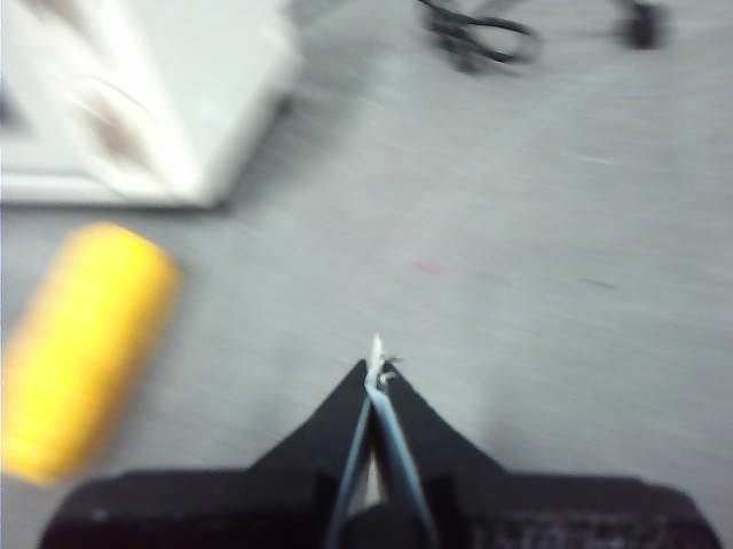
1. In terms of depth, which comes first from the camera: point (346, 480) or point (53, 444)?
Point (346, 480).
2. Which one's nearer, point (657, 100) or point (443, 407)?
Point (443, 407).
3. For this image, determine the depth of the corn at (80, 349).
23cm.
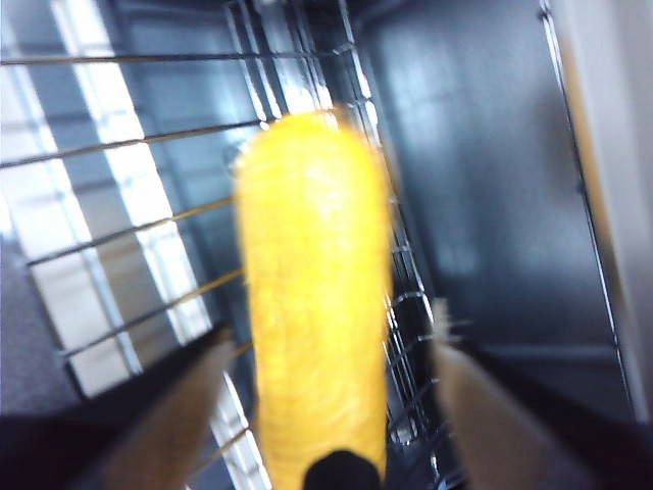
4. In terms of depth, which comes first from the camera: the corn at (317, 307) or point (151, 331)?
The corn at (317, 307).
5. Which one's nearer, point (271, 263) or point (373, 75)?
Point (271, 263).
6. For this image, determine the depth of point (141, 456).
8cm.
